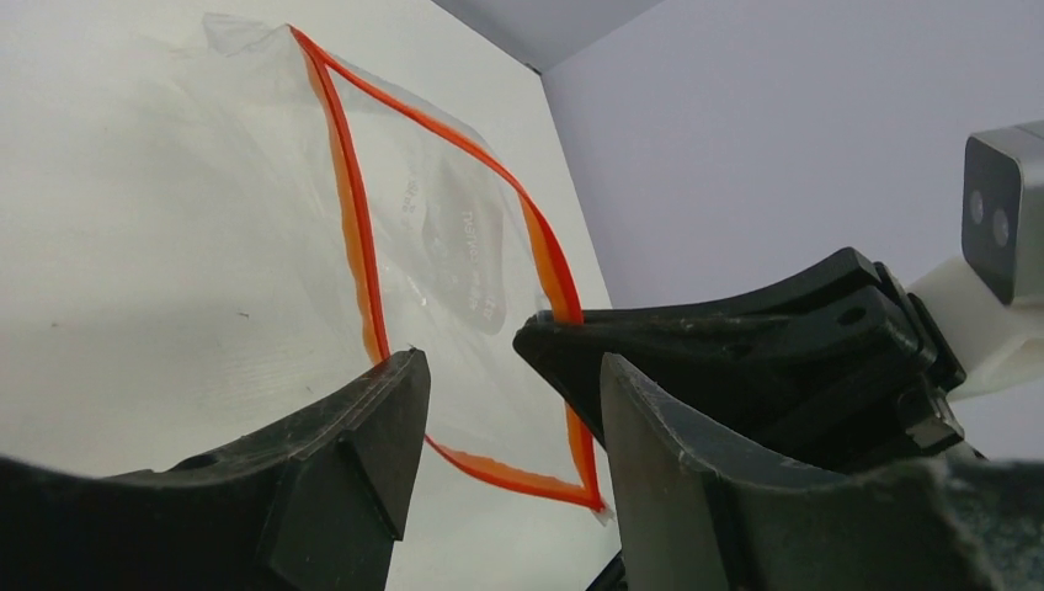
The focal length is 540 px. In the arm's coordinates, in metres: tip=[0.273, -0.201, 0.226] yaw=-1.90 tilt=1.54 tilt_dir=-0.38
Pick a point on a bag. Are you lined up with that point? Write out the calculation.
Bag: at (294, 230)
Spot straight below the gripper: (146, 488)
Error right in the picture ≈ 0.024 m
Error up in the picture ≈ 0.185 m
Picture right, in the arm's axes = (cos(yaw), sin(yaw)) = (cos(-1.90), sin(-1.90)) = (-0.323, -0.946)
Picture up, in the arm's axes = (-sin(yaw), cos(yaw)) = (0.946, -0.323)
Move = error right · picture right + error up · picture up = 0.024 · (-0.323, -0.946) + 0.185 · (0.946, -0.323) = (0.167, -0.082) m
New position = tip + move = (0.273, -0.201) + (0.167, -0.082) = (0.440, -0.283) m
Distance to move = √(0.167² + (-0.082)²) = 0.186 m
Lined up (within 0.02 m)? 0.186 ≥ 0.02, so no
